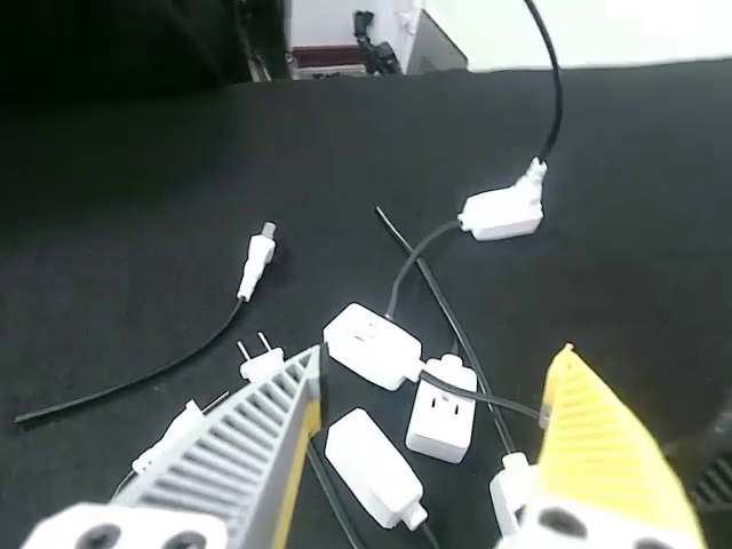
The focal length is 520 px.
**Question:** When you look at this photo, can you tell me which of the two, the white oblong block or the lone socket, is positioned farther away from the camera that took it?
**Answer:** the lone socket

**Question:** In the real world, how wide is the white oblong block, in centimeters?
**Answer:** 2.9 cm

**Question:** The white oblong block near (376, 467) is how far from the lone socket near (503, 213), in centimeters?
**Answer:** 19.6 cm

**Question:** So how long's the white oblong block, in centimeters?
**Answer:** 5.6 cm

